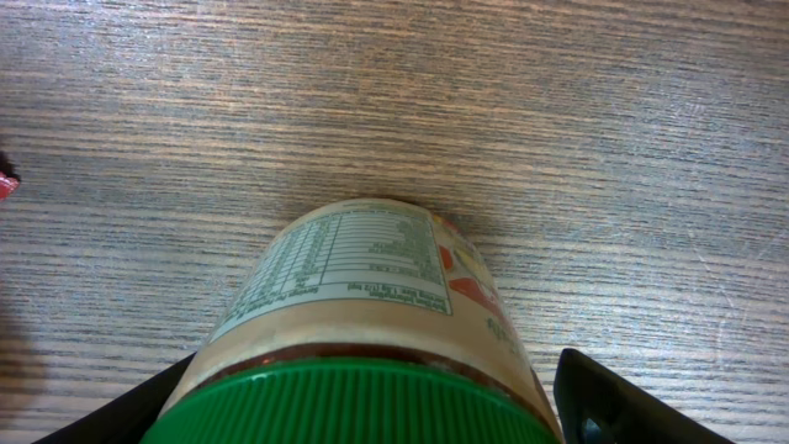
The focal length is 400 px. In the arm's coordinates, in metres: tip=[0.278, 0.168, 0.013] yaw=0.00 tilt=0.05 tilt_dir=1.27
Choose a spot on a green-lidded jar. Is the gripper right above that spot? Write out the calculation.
Green-lidded jar: pixel (363, 350)
Where the gripper would land: (389, 306)
Gap right in the picture ≈ -0.004 m
Gap up in the picture ≈ 0.028 m (as if seen from straight overhead; perspective puts the point's pixel below the landing spot)
Picture right, in the arm's axes = (cos(yaw), sin(yaw)) = (cos(0.00), sin(0.00)) = (1.000, 0.000)
Picture up, in the arm's axes = (-sin(yaw), cos(yaw)) = (0.000, 1.000)
Move = gap right × picture right + gap up × picture up = -0.004 × (1.000, 0.000) + 0.028 × (0.000, 1.000) = (-0.004, 0.028) m
Target = tip + move = (0.278, 0.168) + (-0.004, 0.028) = (0.274, 0.196) m
Distance to move = √((-0.004)² + 0.028²) = 0.028 m
Lined up (within 0.02 m)? 0.028 ≥ 0.02, so no
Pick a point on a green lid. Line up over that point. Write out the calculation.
Green lid: pixel (327, 400)
Where the gripper would land: (389, 306)
Gap right in the picture ≈ -0.009 m
Gap up in the picture ≈ 0.026 m (as if seen from straight overhead; perspective puts the point's pixel below the landing spot)
Picture right, in the arm's axes = (cos(yaw), sin(yaw)) = (cos(0.00), sin(0.00)) = (1.000, 0.000)
Picture up, in the arm's axes = (-sin(yaw), cos(yaw)) = (0.000, 1.000)
Move = gap right × picture right + gap up × picture up = -0.009 × (1.000, 0.000) + 0.026 × (0.000, 1.000) = (-0.009, 0.026) m
Target = tip + move = (0.278, 0.168) + (-0.009, 0.026) = (0.269, 0.194) m
Distance to move = √((-0.009)² + 0.026²) = 0.028 m
Already lined up (within 0.02 m)? 0.028 ≥ 0.02, so no
